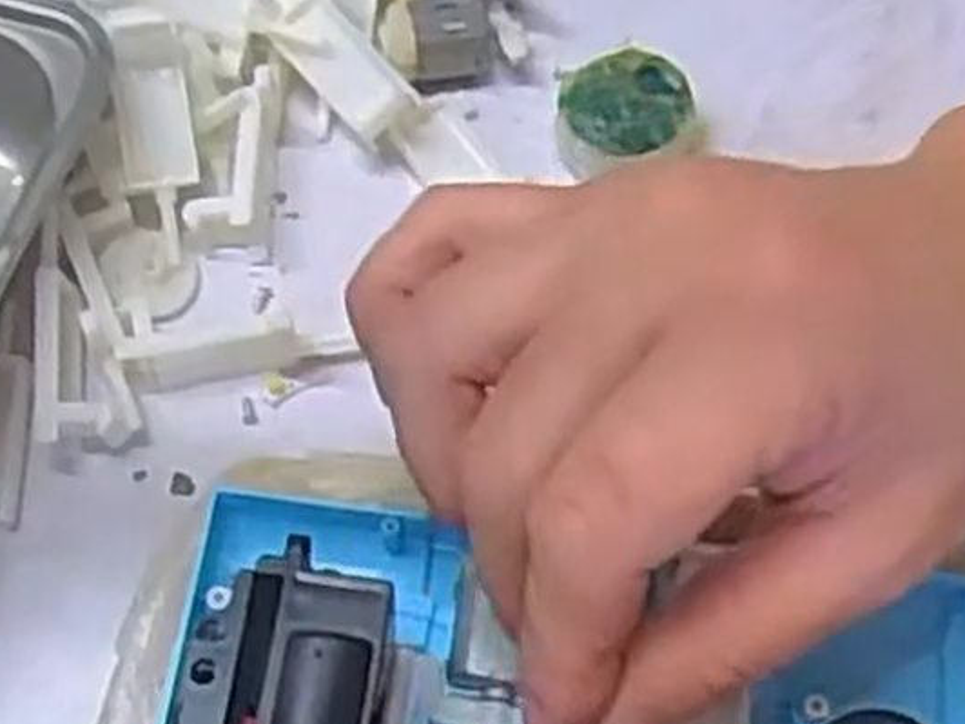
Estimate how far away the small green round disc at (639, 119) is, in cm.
35.5
